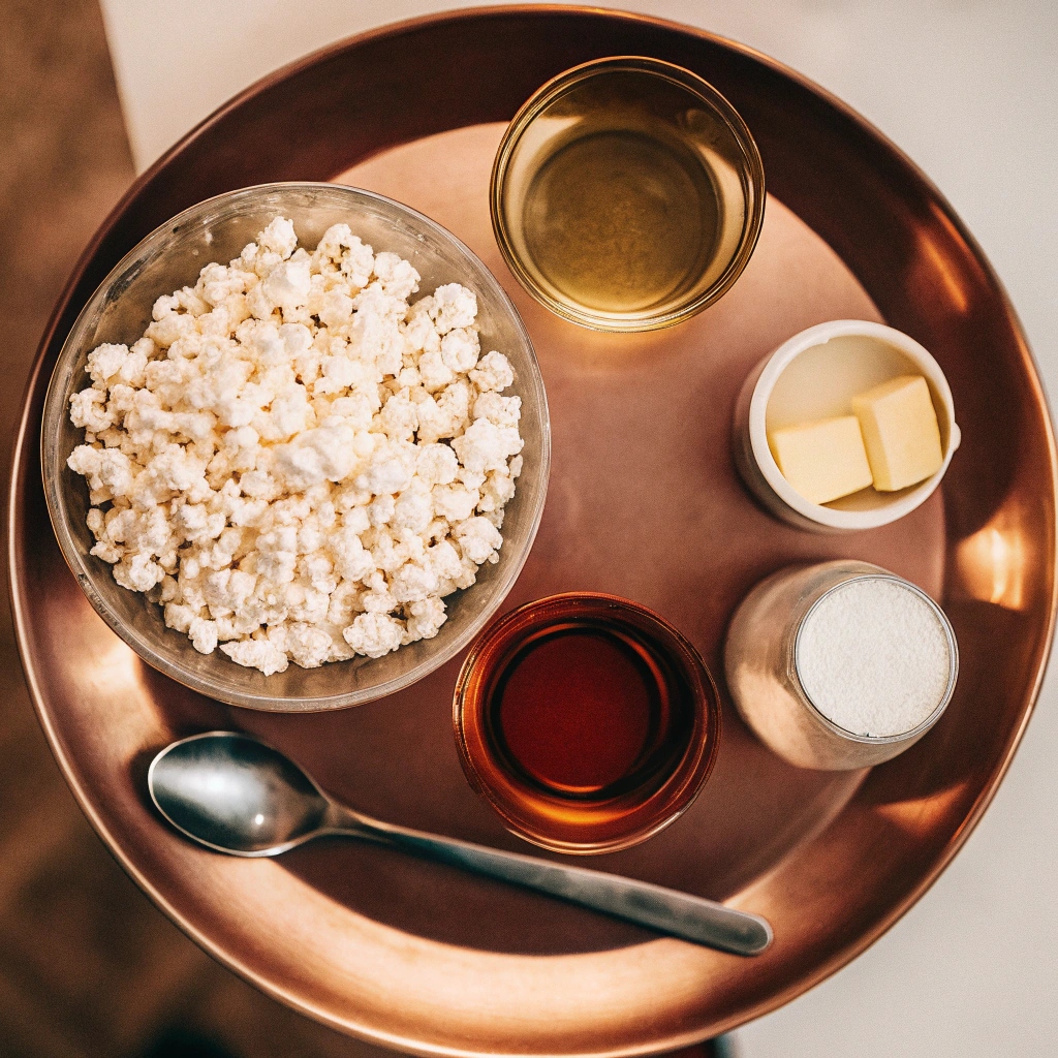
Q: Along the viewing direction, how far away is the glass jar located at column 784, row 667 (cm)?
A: ~30.2 centimeters.
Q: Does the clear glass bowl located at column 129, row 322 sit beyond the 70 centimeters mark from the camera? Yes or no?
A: No.
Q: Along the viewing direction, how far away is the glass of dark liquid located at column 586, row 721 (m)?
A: ~0.334 meters.
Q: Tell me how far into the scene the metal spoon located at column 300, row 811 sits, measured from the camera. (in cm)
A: ~32.8 centimeters.
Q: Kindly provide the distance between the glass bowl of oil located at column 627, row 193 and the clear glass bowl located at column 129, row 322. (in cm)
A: ~15.5 centimeters.
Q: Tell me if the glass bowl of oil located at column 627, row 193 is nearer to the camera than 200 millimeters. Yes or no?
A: No.
